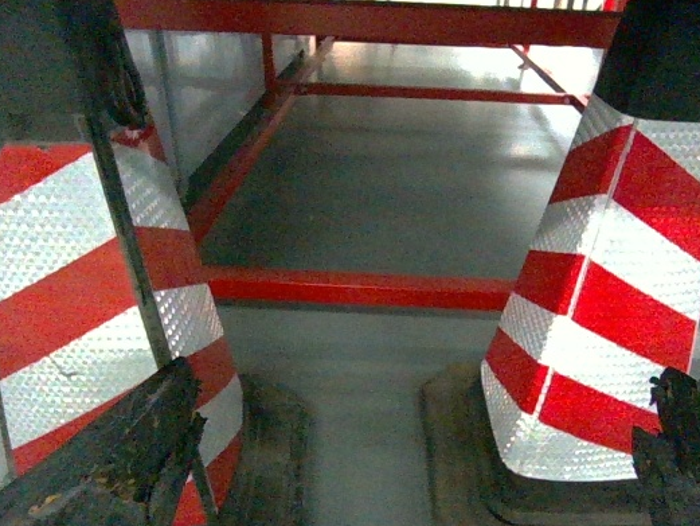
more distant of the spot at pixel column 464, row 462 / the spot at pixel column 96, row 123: spot at pixel column 464, row 462
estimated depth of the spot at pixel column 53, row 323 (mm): 450
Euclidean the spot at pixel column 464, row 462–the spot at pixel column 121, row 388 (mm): 447
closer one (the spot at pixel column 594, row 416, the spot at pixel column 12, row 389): spot at pixel column 12, row 389
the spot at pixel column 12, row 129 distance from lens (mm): 394
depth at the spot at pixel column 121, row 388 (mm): 466
